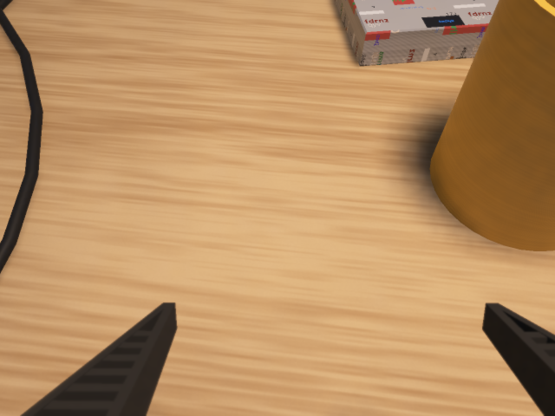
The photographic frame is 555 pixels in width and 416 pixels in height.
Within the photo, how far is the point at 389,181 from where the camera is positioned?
0.21 m

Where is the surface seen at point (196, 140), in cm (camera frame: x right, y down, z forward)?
(-4.0, -3.3, 22.7)

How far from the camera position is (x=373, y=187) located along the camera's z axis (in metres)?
0.21

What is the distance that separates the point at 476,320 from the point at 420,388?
0.04 m

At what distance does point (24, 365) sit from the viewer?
0.528 feet

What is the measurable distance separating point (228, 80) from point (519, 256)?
0.17 m

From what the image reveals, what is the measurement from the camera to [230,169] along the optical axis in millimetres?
216

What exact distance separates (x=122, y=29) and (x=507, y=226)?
24.1cm

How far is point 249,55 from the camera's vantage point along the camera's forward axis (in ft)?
0.88

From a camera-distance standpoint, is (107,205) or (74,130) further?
(74,130)

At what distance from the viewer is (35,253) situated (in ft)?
0.61

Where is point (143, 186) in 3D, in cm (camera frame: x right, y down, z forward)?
(-6.1, -1.0, 20.9)

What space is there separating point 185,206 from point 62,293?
0.199 ft

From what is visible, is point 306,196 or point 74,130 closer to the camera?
point 306,196

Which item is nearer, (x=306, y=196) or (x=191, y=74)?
(x=306, y=196)

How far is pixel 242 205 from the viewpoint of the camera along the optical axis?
20.4 cm

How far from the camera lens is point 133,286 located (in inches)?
7.08
